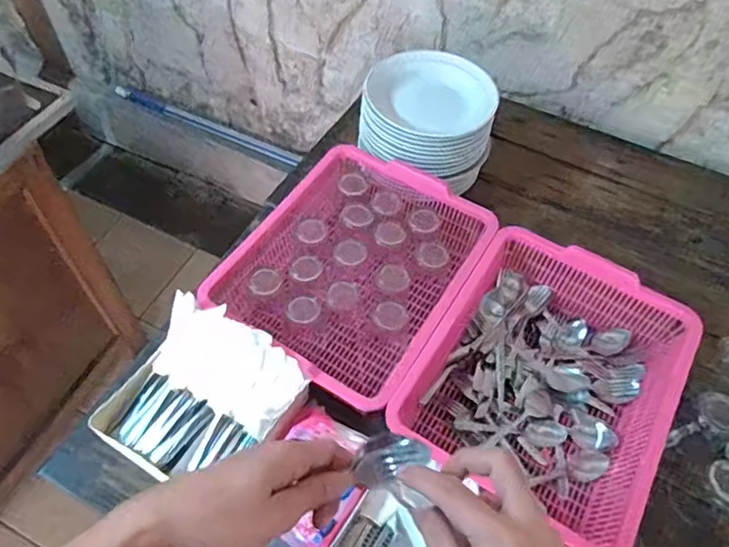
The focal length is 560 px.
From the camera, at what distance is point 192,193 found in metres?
1.97

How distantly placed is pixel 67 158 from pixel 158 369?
5.105 ft

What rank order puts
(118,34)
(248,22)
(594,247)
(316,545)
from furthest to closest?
(118,34) > (248,22) > (594,247) > (316,545)

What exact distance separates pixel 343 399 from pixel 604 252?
57.6cm

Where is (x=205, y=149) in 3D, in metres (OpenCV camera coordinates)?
(-0.546, -0.426, 1.924)

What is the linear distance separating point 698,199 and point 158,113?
1.62 metres

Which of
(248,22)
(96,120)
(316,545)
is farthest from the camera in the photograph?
(96,120)

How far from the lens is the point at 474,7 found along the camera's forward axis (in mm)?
1165

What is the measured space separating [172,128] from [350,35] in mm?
850

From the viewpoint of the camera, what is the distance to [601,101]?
1.18 meters

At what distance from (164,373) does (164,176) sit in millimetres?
1333

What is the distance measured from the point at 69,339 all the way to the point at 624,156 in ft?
4.20

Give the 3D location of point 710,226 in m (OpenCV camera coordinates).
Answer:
(0.643, -0.088, 1.066)

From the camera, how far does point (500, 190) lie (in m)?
1.11

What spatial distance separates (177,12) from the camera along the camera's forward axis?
1566 millimetres

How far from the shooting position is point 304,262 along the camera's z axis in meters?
0.83

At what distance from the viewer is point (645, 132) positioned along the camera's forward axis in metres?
1.18

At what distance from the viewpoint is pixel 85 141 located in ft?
6.62

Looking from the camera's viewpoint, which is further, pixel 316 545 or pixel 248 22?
pixel 248 22

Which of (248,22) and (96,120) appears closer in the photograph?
(248,22)

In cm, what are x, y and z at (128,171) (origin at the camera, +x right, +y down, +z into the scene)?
(-81.7, -35.3, 193.3)

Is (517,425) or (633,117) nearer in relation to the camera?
(517,425)

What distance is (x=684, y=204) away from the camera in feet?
3.57
